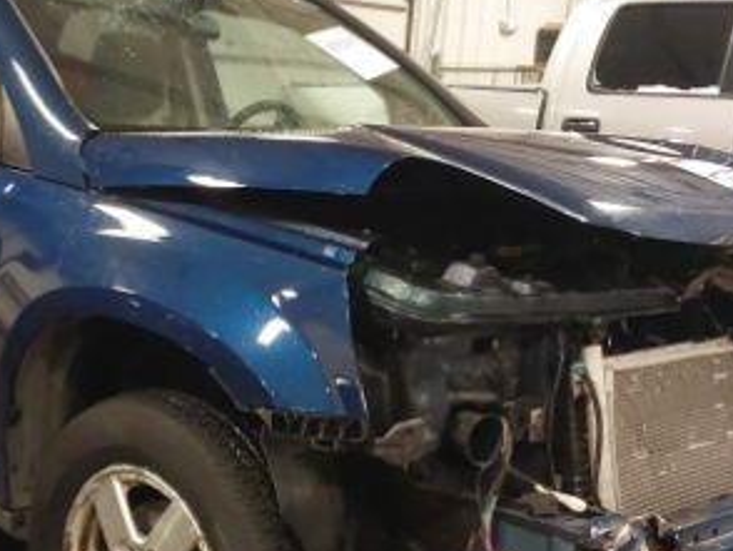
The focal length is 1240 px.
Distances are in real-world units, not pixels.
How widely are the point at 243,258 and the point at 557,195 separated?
1.83ft

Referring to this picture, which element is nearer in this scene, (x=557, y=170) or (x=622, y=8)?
(x=557, y=170)

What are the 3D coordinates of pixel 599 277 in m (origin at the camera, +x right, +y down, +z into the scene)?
(0.45, 0.01, 2.48)

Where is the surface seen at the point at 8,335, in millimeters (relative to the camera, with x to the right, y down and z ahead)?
(-757, 125, 2567)

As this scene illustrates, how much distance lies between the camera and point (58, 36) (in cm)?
287

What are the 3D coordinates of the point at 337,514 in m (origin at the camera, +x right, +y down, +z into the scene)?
(-0.05, 0.42, 2.18)

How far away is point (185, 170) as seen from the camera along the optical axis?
92.6 inches

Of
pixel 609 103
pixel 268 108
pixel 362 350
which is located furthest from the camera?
pixel 609 103

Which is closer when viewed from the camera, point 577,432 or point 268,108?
point 577,432

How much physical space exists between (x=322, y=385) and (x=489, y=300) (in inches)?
12.9

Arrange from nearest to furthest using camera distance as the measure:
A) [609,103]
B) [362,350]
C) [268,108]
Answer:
[362,350]
[268,108]
[609,103]

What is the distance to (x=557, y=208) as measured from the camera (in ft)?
6.90

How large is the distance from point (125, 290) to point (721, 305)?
1.32m

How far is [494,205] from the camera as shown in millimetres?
2501

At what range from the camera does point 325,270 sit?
7.04 ft

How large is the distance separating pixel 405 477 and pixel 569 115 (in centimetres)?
548

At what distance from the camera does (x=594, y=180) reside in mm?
2305

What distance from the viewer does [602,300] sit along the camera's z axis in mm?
2373

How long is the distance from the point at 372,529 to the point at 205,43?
1.59 m

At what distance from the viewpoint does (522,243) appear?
2497 mm

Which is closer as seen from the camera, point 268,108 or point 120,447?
point 120,447

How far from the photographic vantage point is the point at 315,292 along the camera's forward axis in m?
2.14

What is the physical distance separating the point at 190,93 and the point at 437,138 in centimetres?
87
